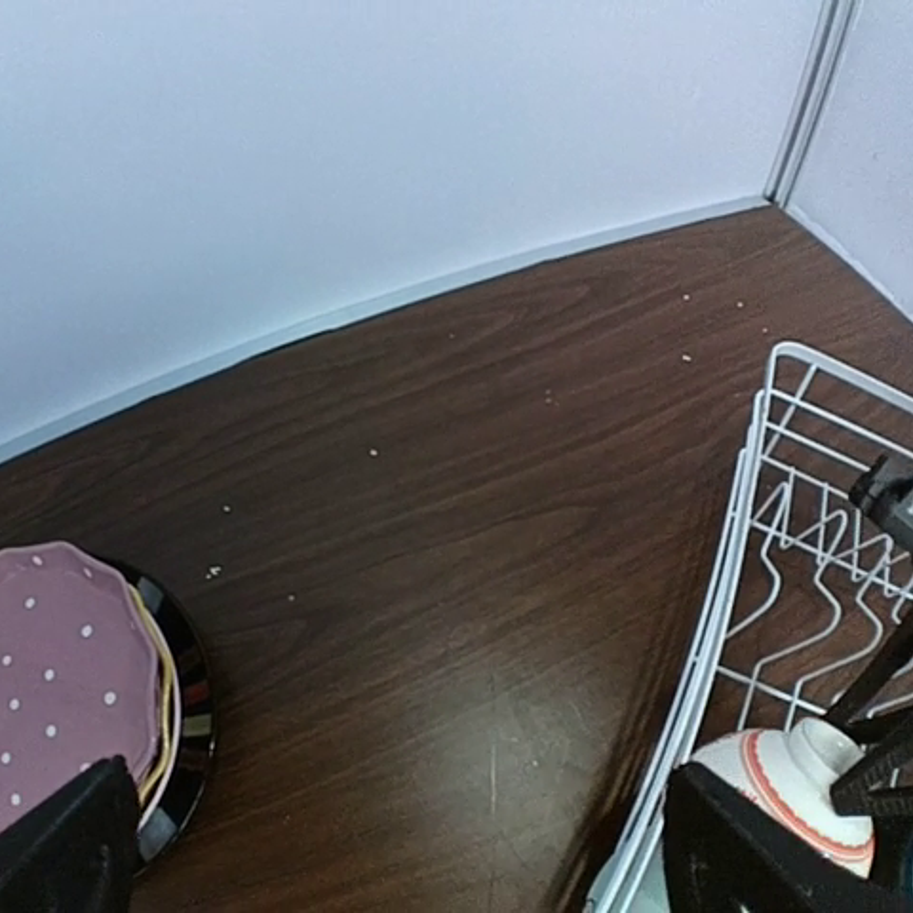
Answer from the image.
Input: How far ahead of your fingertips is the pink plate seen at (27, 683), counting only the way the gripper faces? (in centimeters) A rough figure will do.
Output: 17 centimeters
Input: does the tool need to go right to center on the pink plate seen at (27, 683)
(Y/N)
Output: N
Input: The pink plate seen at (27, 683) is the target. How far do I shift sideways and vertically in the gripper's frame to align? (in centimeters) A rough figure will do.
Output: left: 21 centimeters; down: 15 centimeters
